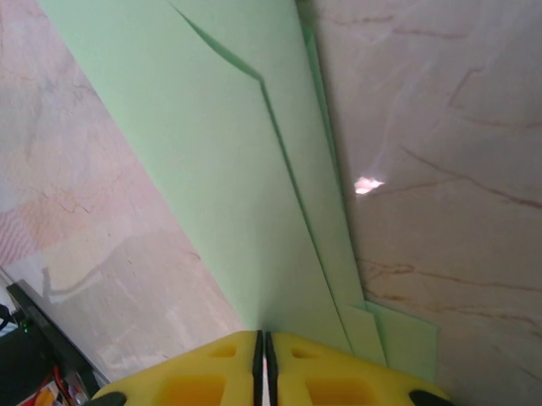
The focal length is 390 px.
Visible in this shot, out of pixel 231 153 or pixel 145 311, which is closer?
pixel 231 153

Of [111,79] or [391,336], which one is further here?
[111,79]

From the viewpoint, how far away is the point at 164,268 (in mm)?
121

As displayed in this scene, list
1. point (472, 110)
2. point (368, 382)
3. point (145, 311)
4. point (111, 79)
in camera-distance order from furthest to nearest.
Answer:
point (145, 311) → point (111, 79) → point (368, 382) → point (472, 110)

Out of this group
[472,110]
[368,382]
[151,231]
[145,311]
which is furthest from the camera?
[145,311]

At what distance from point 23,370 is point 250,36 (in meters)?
0.393

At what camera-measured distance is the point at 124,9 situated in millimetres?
77

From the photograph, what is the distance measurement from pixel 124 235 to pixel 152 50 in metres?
0.076

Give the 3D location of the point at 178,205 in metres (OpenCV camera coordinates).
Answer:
(-0.023, 0.001, 0.095)

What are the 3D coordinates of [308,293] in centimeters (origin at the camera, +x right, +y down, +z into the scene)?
(0.7, 1.8, 7.5)

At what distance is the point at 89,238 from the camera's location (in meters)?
0.163

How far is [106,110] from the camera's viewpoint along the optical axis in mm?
104

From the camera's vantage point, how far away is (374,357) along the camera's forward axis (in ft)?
0.234

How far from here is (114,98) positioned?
0.095 meters

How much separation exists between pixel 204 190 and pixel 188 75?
2.5 centimetres

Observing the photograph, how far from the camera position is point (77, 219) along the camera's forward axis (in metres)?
0.163

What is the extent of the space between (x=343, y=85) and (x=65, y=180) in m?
0.136

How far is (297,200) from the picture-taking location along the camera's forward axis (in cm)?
6.7

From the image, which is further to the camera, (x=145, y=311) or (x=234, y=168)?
(x=145, y=311)

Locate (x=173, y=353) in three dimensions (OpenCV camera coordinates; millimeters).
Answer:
(-38, 58, 149)

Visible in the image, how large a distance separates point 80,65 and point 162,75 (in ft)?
0.123

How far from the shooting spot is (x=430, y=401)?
2.36 inches

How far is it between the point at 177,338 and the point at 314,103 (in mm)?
111
